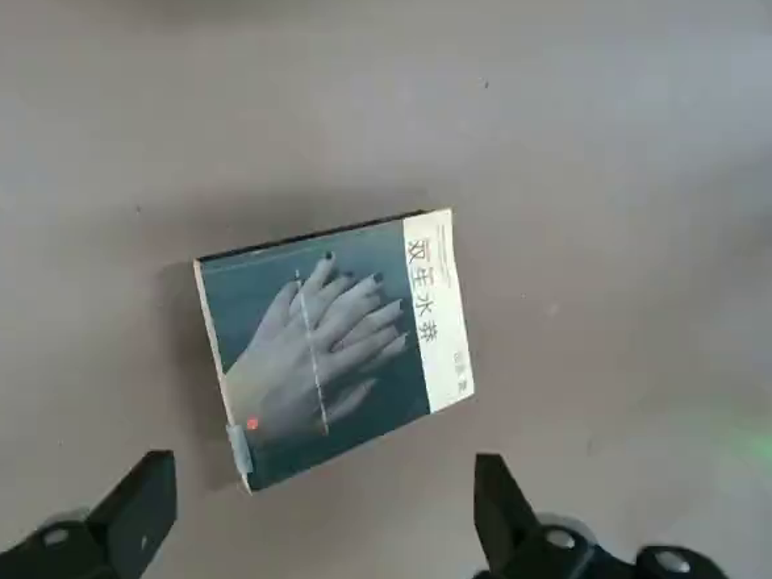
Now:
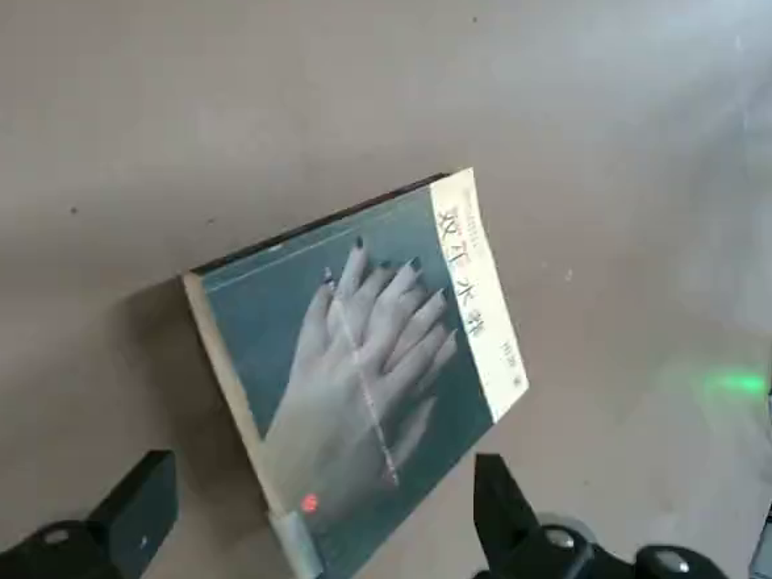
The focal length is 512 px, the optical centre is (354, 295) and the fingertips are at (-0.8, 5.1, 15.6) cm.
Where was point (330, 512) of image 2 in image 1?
[267, 434]
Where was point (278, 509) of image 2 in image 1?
[230, 422]
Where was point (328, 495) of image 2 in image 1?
[267, 422]
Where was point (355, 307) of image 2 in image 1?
[316, 301]
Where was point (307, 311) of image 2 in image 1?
[275, 297]
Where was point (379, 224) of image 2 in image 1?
[349, 244]
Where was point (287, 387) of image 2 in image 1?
[249, 345]
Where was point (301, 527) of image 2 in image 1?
[243, 437]
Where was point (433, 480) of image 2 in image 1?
[361, 438]
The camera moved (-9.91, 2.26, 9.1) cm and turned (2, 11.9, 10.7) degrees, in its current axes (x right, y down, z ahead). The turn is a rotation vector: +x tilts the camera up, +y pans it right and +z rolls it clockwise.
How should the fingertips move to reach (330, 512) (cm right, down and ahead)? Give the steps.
In image 1: (267, 434)
Lens distortion: small
With the camera's turn undone = (267, 434) rotated by (-2, -11.9, -10.7) degrees = (183, 487)
Shift in x = 183 - 330 = -147 px
Pixels from centre = 183 - 354 = -171 px
Depth = (focal length * move right - pixels from centre * move ahead) / shift = (512 * (-9.91) - (-171) * 9.1) / (-147) = (-5073.92 - (-1556.1)) / (-147) = -3517.82 / (-147) = 23.9 cm
Right of the camera = (x - centre x) * depth / focal length = (330 - 354) * 23.9 / 512 = -1.1 cm
Down from the camera = (y - centre y) * depth / focal length = (512 - 295) * 23.9 / 512 = 10.1 cm
From the fingertips = (right, down, depth) - fingertips = (-1.1, 10.1, 23.9) - (-0.8, 5.1, 15.6) = (-0.3, 5.0, 8.3) cm
Between the fingers? no
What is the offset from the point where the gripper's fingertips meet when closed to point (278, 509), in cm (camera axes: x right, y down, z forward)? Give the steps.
In image 1: (230, 422)
Lens distortion: small
With the camera's turn undone = (230, 422) rotated by (-2, -11.9, -10.7) degrees = (139, 484)
Shift in x = 139 - 278 = -139 px
Pixels from centre = 139 - 354 = -215 px
Depth = (focal length * move right - pixels from centre * move ahead) / shift = (512 * (-9.91) - (-215) * 9.1) / (-139) = (-5073.92 - (-1956.5)) / (-139) = -3117.42 / (-139) = 22.4 cm
Right of the camera = (x - centre x) * depth / focal length = (278 - 354) * 22.4 / 512 = -3.3 cm
Down from the camera = (y - centre y) * depth / focal length = (509 - 295) * 22.4 / 512 = 9.4 cm
From the fingertips = (right, down, depth) - fingertips = (-3.3, 9.4, 22.4) - (-0.8, 5.1, 15.6) = (-2.5, 4.3, 6.8) cm
Between the fingers? no
